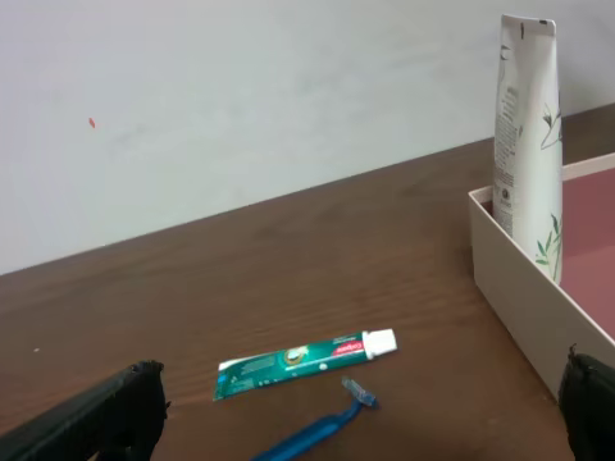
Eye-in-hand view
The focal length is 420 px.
If only the left half of the picture were blacked out, would the white lotion tube be mostly blacked out too? no
Moving your eyes upward from the bottom of the picture, which do you hit first: the white lotion tube or the toothpaste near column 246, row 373? the toothpaste
Seen from the camera, in which direction would pushing the toothpaste sideways never bring it nearer to the white lotion tube: right or left? left
If a gradient fades the image to black at its top edge, which of the toothpaste or the white lotion tube would be dimmed more? the white lotion tube
Would it be wrong to say the gripper is to the left of the toothpaste in the wrist camera image? yes
